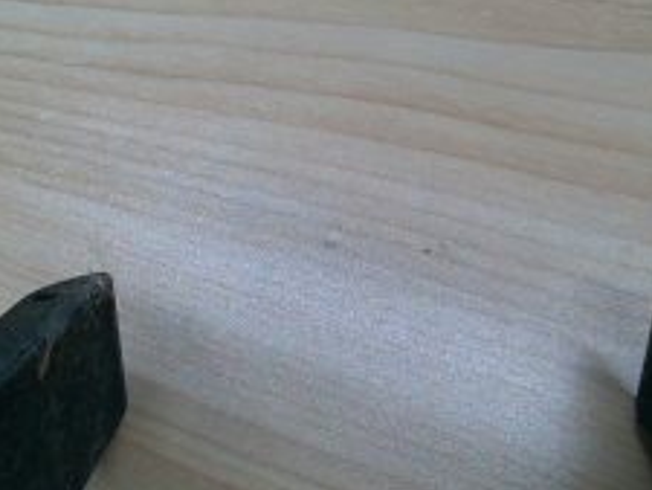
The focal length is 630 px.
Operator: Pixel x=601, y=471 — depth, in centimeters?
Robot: Roughly 9.3 centimeters.
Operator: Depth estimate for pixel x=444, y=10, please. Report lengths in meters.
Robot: Roughly 0.145 meters from the viewpoint.
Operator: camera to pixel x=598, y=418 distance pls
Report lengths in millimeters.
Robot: Its depth is about 98 millimeters.
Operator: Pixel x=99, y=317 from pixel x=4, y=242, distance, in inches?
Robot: 1.7 inches or so.
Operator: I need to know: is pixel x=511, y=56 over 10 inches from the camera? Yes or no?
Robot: No
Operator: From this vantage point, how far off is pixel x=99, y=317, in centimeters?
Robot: 8.3 centimeters or so.
